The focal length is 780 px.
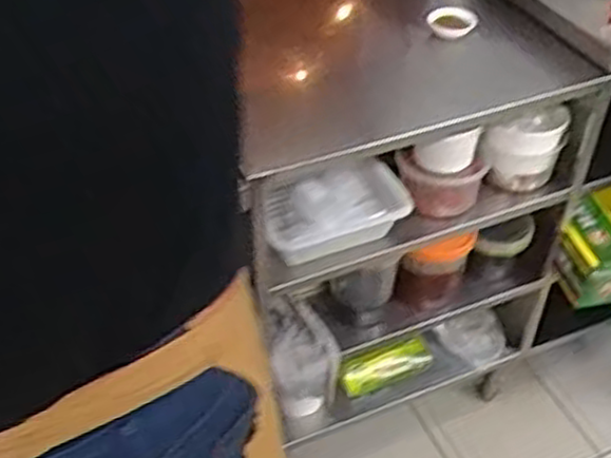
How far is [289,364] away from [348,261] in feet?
0.773

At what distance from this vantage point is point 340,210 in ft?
3.933

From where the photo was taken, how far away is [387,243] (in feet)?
4.059

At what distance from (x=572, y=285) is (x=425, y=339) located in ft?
1.038

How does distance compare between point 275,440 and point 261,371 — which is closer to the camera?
point 261,371

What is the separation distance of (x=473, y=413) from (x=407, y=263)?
1.798 feet

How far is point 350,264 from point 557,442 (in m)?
0.809

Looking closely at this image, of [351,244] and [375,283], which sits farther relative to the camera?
[375,283]

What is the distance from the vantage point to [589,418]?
1.753 metres

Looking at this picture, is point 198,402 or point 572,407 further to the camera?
point 572,407

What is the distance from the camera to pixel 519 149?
127.6cm

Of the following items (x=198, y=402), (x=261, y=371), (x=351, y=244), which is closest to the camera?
(x=198, y=402)

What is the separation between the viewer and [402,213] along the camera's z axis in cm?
120.0

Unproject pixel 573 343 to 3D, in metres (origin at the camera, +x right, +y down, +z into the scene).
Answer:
(0.582, 0.249, 1.715)

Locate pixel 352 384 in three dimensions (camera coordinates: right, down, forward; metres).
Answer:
(0.097, 0.318, 1.602)

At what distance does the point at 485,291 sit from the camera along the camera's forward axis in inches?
58.14

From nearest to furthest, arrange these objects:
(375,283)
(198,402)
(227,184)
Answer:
(227,184) → (198,402) → (375,283)

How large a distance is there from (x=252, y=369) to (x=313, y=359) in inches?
22.41

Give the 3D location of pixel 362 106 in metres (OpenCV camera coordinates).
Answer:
(0.098, -0.212, 1.354)

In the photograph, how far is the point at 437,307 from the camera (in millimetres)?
1431

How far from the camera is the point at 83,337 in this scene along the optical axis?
67.5 cm

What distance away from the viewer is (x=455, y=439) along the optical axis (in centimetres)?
169.1

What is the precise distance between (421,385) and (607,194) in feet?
1.738
